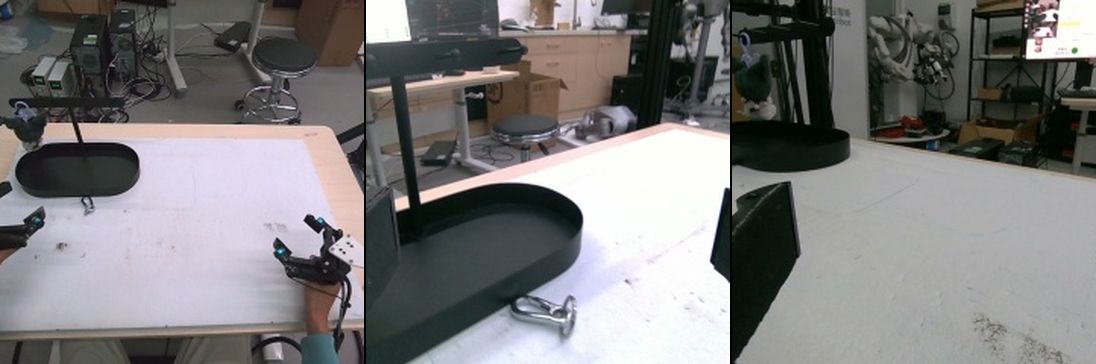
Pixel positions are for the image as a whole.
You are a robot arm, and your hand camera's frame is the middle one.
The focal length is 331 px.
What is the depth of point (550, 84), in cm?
239.3
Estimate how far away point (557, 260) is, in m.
0.29
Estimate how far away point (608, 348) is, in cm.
23.0
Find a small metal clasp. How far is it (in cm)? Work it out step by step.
Position in the image: (545, 311)
Edge pixels: (511, 315), (575, 317)
Size in the image = sqrt((575 - 511)^2 + (317 - 315)^2) = 64 px
Real size: about 4.9 cm
Distance = focal length * real size / size in the image = 331 * 4.9 / 64 = 25.3 cm
